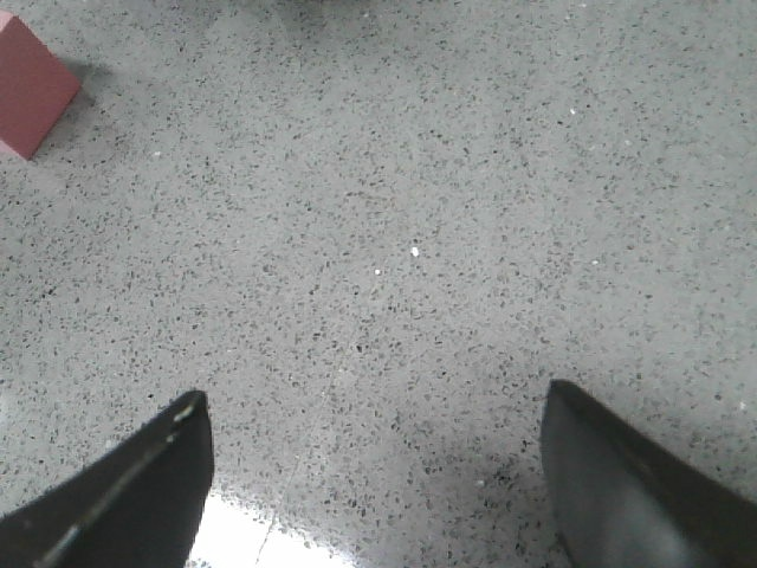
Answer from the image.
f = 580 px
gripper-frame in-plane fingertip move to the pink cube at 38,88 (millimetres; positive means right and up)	(-202, 50)
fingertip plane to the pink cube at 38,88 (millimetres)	261
